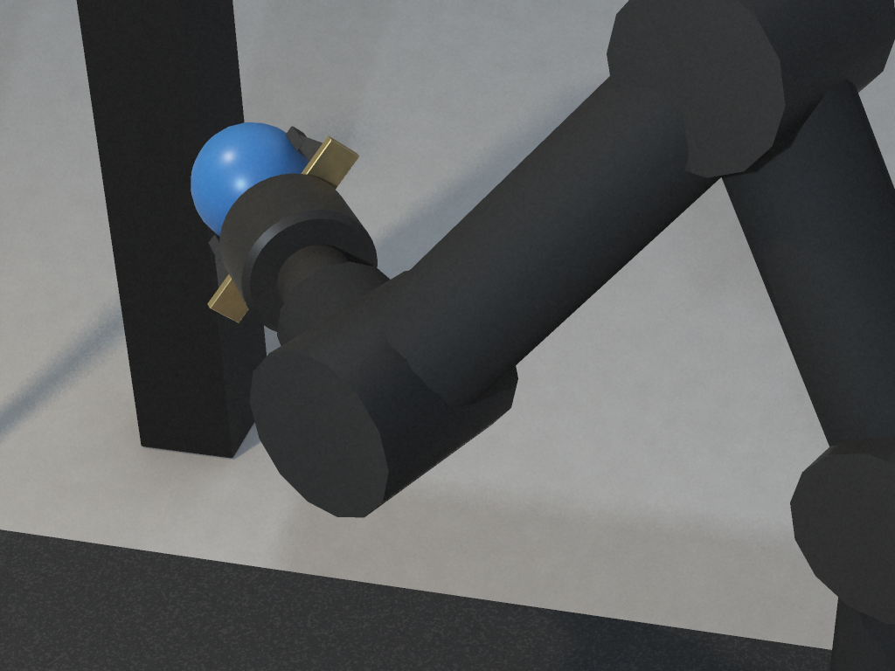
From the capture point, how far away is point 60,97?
3.53 metres

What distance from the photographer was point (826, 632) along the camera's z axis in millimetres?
2129

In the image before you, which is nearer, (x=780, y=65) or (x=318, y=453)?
(x=780, y=65)

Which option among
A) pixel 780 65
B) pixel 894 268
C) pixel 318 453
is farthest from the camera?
pixel 318 453

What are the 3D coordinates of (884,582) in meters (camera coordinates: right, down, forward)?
(0.193, 0.109, 0.781)

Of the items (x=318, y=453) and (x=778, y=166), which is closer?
(x=778, y=166)

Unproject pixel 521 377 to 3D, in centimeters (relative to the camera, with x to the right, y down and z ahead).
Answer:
(10.9, 6.3, 262.1)

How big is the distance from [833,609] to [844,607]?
137.9 cm

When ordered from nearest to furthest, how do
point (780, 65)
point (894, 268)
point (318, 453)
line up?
point (780, 65) → point (894, 268) → point (318, 453)

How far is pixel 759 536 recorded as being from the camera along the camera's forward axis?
228.8cm

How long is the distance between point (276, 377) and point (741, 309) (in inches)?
79.99

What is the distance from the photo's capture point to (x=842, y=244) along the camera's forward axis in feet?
2.45

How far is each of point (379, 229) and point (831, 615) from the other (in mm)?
1171

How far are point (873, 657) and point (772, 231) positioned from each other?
0.21m

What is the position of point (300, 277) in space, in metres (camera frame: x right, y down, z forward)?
(-0.075, -0.030, 0.904)

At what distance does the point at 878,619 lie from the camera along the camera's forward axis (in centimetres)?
79.2

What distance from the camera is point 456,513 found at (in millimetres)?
2347

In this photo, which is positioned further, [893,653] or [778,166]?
[893,653]

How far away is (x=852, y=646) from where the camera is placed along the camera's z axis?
83.3 cm

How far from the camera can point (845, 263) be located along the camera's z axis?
29.44 inches

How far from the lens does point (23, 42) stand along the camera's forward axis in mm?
3779

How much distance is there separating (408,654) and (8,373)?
5.883ft

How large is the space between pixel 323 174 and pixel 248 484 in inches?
58.52
